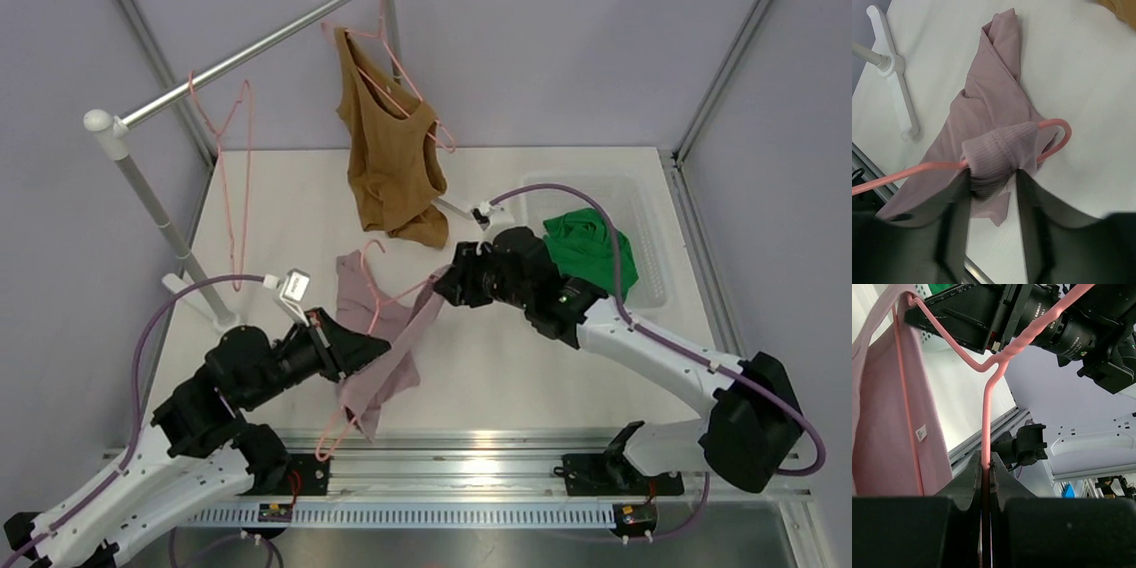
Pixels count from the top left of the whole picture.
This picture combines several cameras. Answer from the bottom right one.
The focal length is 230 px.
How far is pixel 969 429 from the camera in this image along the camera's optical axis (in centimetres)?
56.9

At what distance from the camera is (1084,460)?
85.3 cm

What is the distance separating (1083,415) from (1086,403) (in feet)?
0.137

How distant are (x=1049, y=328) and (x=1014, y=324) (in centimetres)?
4.4

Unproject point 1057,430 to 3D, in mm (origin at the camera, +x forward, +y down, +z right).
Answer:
(526, 9, 144)

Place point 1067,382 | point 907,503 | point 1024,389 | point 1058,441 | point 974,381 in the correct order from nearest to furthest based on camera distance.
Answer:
1. point 907,503
2. point 1058,441
3. point 974,381
4. point 1067,382
5. point 1024,389

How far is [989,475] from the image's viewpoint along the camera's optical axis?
0.345 feet

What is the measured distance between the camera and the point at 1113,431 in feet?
1.550

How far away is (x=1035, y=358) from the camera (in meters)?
0.809

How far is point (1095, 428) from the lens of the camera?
0.491m

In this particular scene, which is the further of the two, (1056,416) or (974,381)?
(1056,416)

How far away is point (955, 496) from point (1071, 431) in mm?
472

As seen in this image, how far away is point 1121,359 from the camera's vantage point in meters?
0.268

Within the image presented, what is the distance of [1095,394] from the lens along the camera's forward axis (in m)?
0.761

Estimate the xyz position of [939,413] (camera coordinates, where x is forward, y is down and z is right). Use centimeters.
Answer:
(49.5, -2.6, -11.8)

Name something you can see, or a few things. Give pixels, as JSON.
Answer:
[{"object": "pink hanger", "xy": [985, 414]}]

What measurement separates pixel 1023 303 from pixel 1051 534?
8.89 inches

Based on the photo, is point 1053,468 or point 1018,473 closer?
point 1018,473
